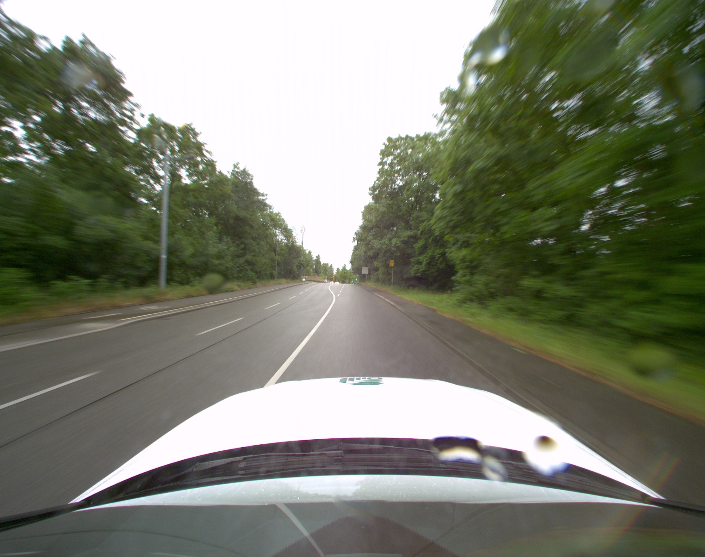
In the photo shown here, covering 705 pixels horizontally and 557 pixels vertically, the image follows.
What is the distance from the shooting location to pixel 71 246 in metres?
11.3

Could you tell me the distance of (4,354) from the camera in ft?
18.0

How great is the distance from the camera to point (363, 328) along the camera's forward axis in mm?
7901

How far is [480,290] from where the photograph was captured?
33.4 ft

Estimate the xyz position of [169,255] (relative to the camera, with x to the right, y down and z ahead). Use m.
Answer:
(-12.48, -1.38, 17.52)

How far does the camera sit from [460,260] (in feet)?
40.6

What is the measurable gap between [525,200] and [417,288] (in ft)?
58.0

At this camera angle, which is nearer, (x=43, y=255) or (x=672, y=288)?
(x=672, y=288)

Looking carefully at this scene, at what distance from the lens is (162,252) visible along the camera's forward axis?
52.9 ft

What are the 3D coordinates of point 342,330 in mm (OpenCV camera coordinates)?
(-418, 1522, 7538)

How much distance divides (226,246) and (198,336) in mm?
24459

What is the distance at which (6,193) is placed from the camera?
1046 centimetres

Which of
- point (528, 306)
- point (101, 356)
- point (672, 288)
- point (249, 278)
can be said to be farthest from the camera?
point (249, 278)

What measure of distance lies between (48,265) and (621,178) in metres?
17.9

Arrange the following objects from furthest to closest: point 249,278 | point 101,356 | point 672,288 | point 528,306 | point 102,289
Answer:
1. point 249,278
2. point 102,289
3. point 528,306
4. point 101,356
5. point 672,288

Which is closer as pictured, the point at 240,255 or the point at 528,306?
the point at 528,306

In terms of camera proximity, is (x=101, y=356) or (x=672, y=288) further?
(x=101, y=356)

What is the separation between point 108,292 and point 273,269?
140ft

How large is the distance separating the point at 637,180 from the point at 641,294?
218 cm

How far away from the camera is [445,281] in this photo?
22957 mm

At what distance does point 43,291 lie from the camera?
925cm

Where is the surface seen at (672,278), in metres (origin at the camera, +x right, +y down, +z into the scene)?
(5.28, 0.03, 4.42)

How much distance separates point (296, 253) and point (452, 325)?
195ft
